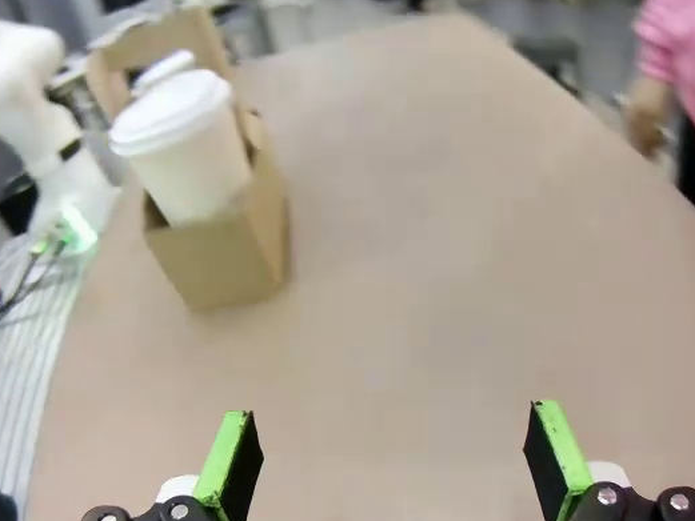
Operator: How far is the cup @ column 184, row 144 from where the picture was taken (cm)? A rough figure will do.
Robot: Roughly 30cm.
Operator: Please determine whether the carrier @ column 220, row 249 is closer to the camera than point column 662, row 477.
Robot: No.
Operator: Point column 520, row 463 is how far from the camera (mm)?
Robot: 242mm or so.
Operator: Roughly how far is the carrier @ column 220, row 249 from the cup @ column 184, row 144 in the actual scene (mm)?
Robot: Looks like 93mm.
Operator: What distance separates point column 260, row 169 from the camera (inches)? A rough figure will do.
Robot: 15in, roughly.
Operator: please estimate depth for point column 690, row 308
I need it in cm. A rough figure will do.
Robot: I'd estimate 28cm.
